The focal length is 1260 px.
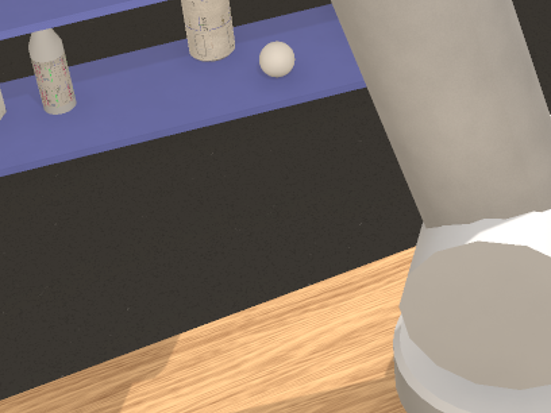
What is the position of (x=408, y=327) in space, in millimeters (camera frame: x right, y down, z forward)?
(69, 63, 664)

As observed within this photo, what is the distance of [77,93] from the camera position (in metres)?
2.246

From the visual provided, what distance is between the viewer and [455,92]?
588 millimetres

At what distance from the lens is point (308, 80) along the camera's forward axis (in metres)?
2.199

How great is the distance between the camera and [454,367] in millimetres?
674

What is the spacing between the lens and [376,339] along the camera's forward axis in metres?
0.782

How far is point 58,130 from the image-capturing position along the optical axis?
2160 millimetres

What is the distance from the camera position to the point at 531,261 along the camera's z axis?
2.016ft

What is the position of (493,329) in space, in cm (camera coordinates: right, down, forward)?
(11.0, 6.3, 64.9)

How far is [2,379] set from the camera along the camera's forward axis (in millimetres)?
1712

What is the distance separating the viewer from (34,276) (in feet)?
6.169

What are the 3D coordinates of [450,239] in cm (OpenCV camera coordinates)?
(8.6, 1.6, 62.8)
